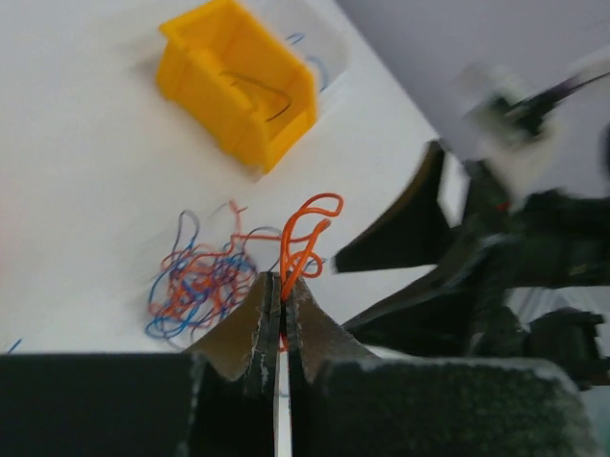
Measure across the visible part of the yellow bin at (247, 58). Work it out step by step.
Real size ~ 19.0 cm
Opposite edges: (170, 20), (298, 139)
Size in the image = sqrt((298 - 170)**2 + (139 - 20)**2) = 175 px
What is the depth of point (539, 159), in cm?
21.8
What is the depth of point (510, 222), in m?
0.210
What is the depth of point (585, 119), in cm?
64.0
